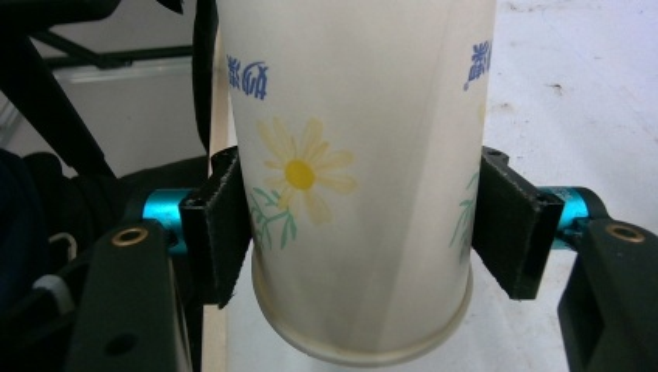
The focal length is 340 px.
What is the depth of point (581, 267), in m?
0.068
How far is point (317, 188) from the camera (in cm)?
7.2
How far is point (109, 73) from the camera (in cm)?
127.9
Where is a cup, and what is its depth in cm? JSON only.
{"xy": [357, 155], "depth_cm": 6.8}
